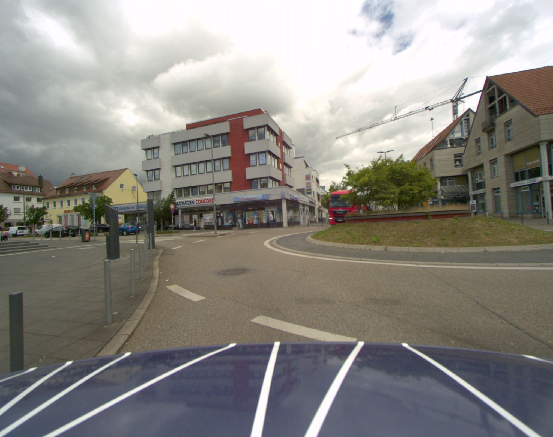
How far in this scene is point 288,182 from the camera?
41.8 metres

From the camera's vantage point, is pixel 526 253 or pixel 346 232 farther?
pixel 346 232

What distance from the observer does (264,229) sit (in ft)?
87.1

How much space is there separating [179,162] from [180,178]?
263cm

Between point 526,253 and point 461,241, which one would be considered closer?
point 526,253

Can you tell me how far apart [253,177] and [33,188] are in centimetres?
5588

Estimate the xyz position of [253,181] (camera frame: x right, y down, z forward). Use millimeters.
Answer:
(-3459, -5666, 37559)

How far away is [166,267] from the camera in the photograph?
8917 mm

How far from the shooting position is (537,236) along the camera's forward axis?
32.4ft

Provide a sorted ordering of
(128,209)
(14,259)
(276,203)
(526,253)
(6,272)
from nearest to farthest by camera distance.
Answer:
1. (526,253)
2. (6,272)
3. (14,259)
4. (276,203)
5. (128,209)

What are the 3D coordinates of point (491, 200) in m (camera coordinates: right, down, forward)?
(25.75, -2.17, 29.60)

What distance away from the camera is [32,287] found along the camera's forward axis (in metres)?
6.56

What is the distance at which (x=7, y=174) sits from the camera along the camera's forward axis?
54.9m

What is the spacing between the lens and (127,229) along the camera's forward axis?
31884 mm

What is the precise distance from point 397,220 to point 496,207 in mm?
25872

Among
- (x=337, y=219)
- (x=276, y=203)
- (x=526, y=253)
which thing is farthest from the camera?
(x=276, y=203)

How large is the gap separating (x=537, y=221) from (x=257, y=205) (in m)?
27.3

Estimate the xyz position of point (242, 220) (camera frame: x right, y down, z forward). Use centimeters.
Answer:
(-450, 29, 3316)

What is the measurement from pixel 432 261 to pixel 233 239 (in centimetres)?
1270

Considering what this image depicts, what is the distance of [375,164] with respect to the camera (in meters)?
15.9

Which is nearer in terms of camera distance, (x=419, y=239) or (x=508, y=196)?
(x=419, y=239)

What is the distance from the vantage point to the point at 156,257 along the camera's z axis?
11.0 meters

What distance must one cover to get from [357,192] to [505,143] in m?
24.5
